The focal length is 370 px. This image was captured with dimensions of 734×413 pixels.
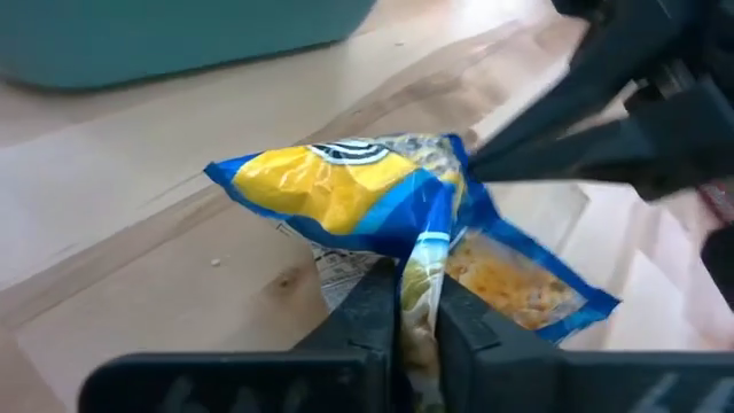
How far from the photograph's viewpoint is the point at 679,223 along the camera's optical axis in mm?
295

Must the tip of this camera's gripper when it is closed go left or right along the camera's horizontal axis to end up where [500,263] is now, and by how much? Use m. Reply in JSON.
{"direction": "right", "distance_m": 0.037}

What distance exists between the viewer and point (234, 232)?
139mm

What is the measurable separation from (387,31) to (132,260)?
0.208m

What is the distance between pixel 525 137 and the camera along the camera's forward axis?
141 mm

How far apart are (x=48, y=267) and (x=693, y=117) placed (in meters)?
0.208

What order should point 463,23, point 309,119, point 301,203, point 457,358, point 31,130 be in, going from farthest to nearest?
point 463,23, point 309,119, point 31,130, point 301,203, point 457,358

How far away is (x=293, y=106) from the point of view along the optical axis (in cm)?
18.2

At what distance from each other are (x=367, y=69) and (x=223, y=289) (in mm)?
152

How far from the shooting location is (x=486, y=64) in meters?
0.285

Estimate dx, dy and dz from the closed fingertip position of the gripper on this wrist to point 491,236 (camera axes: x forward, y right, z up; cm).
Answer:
(2.9, 3.5, 0.9)

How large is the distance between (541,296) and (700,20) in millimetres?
110

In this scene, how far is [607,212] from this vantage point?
25.7 centimetres

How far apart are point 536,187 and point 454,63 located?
0.348ft

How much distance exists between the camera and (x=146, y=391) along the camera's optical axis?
0.036m

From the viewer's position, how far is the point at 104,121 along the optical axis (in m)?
0.138

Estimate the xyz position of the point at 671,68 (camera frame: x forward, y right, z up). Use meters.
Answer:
(0.133, 0.109, 0.051)

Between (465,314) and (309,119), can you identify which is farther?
(309,119)

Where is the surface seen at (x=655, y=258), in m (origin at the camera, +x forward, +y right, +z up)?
(0.256, 0.198, -0.034)

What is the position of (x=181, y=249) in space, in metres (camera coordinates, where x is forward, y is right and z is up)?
(0.128, -0.065, -0.014)

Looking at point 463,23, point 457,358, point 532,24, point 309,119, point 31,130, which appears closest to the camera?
point 457,358

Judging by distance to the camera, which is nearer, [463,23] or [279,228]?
[279,228]

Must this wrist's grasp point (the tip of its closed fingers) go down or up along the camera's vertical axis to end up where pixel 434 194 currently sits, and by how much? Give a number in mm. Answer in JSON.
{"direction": "up", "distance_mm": 23}

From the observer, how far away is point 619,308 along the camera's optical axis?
213 mm

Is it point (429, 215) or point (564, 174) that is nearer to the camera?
point (429, 215)

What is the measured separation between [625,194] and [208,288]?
0.970 ft

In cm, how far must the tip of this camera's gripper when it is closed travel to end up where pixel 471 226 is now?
4.1
